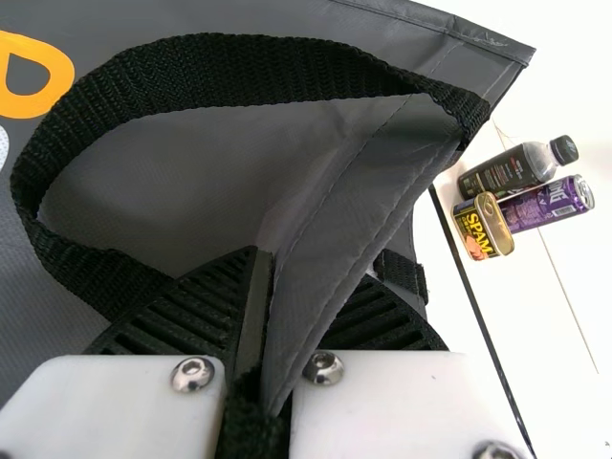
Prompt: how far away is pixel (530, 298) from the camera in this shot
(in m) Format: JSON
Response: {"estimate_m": 0.648}

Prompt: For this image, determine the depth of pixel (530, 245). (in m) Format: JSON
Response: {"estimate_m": 0.708}

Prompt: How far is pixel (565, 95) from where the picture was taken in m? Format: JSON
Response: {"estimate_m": 0.684}

